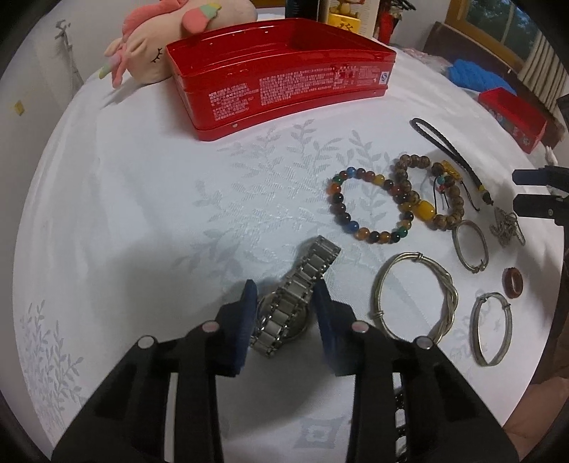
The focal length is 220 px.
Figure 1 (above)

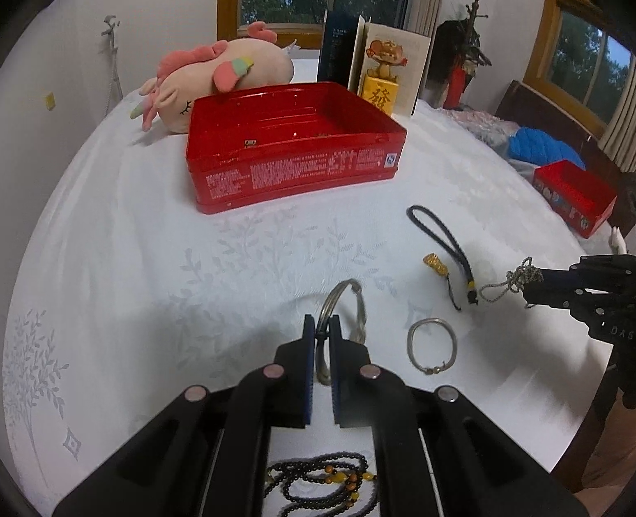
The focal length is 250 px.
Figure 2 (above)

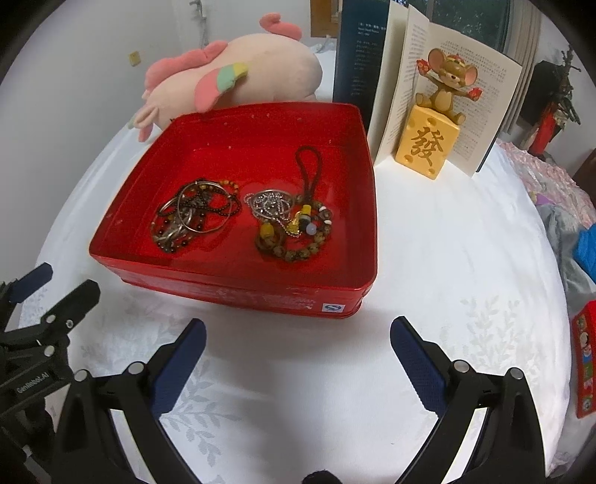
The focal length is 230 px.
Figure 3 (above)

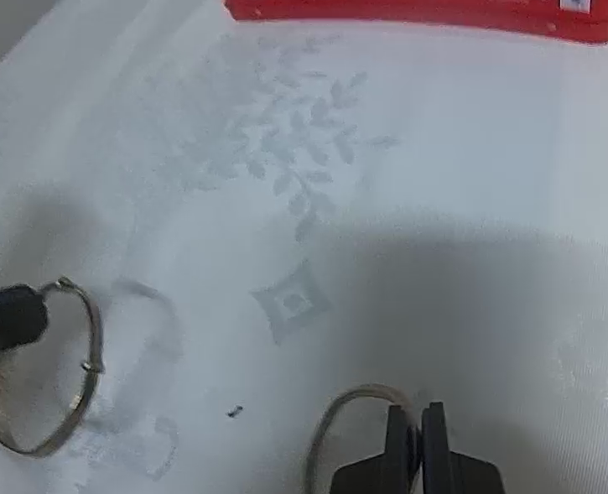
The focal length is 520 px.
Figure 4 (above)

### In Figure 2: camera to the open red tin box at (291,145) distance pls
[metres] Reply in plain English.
The distance from the camera to the open red tin box at (291,145) comes out to 0.222 m.

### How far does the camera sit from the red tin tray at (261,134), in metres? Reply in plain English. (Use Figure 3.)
The red tin tray at (261,134) lies at roughly 0.280 m from the camera.

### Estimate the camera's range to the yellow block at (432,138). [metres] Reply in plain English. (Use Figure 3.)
The range from the camera to the yellow block at (432,138) is 0.219 m.

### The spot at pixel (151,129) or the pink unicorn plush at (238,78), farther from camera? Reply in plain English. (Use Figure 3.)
Checking the spot at pixel (151,129) against the pink unicorn plush at (238,78), the farther from the camera turns out to be the spot at pixel (151,129).

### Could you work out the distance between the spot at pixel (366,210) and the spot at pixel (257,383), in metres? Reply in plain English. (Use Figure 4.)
Between the spot at pixel (366,210) and the spot at pixel (257,383), the distance is 0.077 m.

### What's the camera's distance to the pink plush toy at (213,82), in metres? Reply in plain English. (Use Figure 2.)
The pink plush toy at (213,82) has a depth from the camera of 0.313 m.

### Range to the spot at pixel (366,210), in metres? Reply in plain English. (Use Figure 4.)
Along the camera's viewing axis, the spot at pixel (366,210) is 0.198 m out.

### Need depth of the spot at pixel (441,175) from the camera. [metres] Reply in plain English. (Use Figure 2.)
The z-distance from the camera to the spot at pixel (441,175) is 0.331 m.

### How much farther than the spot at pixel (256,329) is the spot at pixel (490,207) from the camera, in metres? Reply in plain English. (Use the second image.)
The spot at pixel (490,207) is farther from the camera than the spot at pixel (256,329) by 0.117 m.

